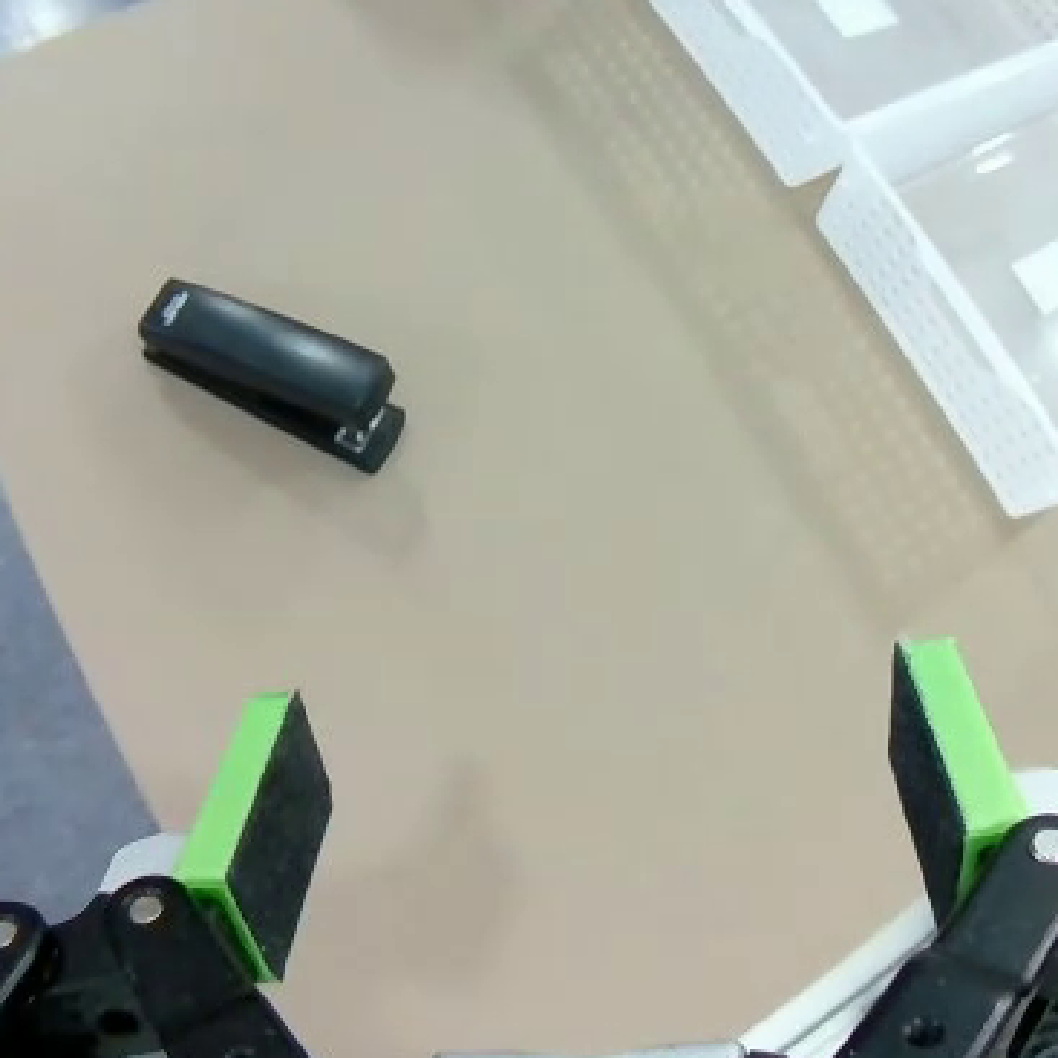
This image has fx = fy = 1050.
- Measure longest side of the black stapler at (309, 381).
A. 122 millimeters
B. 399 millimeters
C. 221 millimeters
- A
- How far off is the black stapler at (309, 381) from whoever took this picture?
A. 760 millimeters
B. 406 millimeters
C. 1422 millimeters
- B
